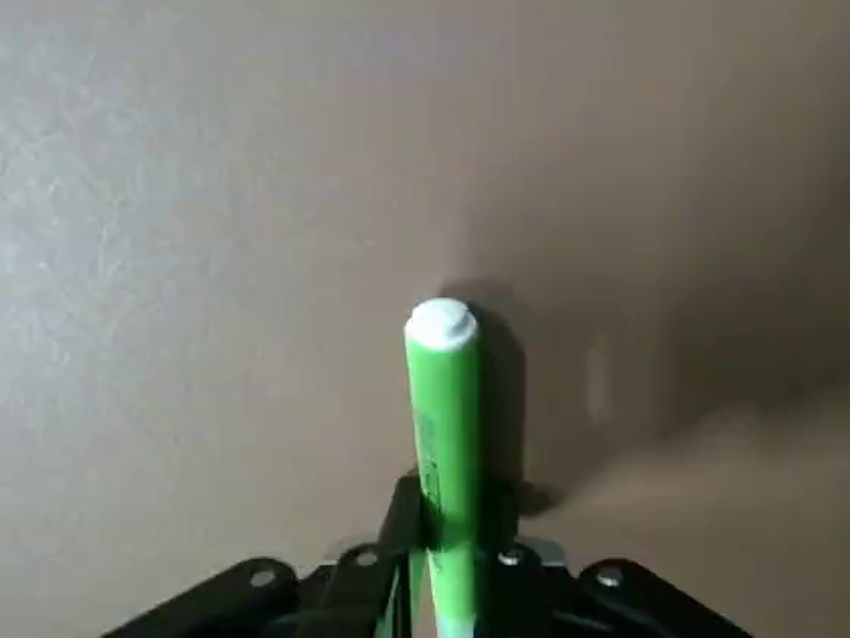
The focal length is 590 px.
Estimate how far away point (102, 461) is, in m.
0.149
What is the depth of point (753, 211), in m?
0.118
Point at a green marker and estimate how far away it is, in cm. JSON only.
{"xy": [440, 328], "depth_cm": 11.7}
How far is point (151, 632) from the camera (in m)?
0.088
